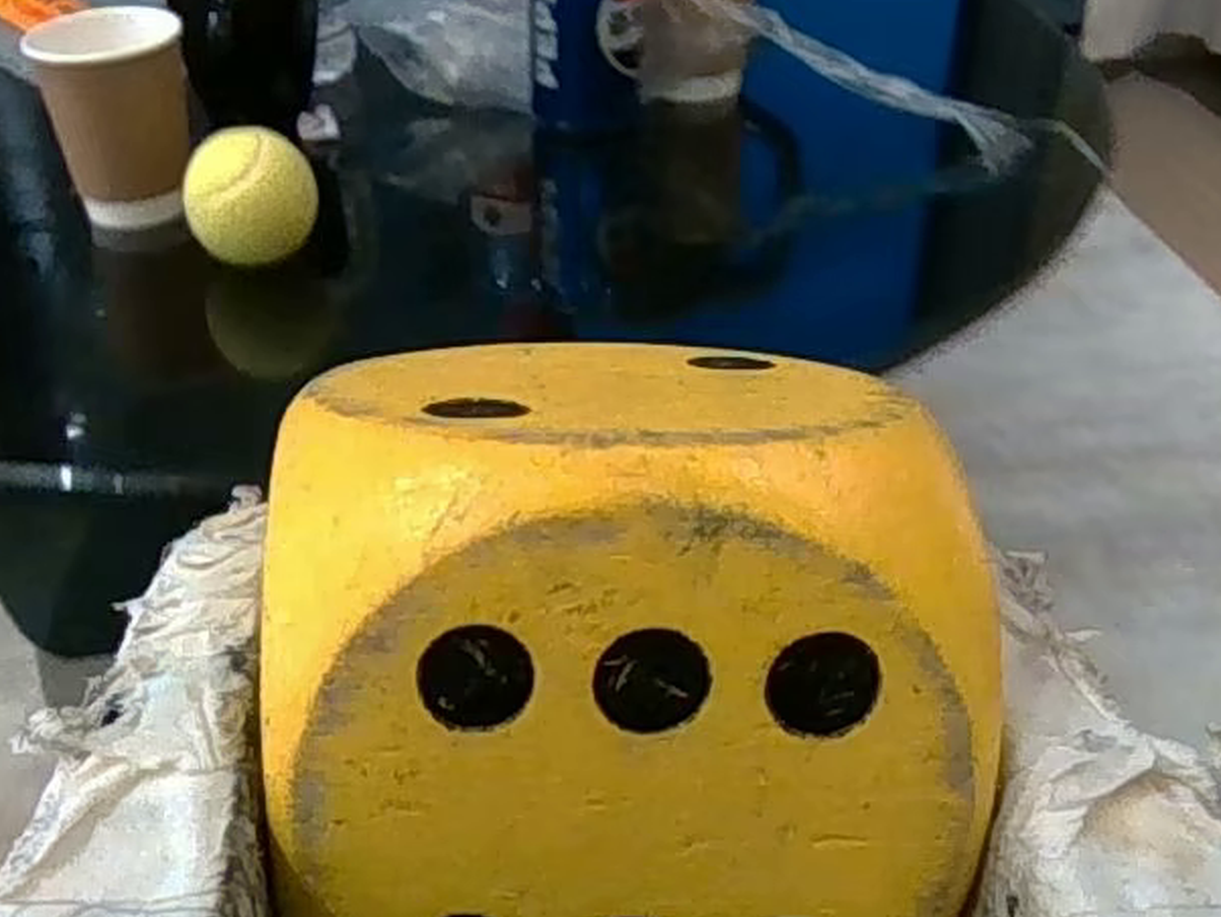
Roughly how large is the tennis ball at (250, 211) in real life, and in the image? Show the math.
Actual span ≈ 6.6 cm
Edge pixels: (250, 126), (250, 266)
Span in pixels = 266 - 126 = 140 px
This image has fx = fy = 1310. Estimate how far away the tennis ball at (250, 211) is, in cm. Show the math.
Depth = focal length * actual span / span in pixels = 1310 * 6.6 / 140 = 61.8 cm
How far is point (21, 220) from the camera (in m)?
0.723
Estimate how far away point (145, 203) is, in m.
0.699
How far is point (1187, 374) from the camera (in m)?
1.335
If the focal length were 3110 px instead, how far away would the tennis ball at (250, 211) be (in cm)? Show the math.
Depth = focal length * actual span / span in pixels = 3110 * 6.6 / 140 = 146.6 cm
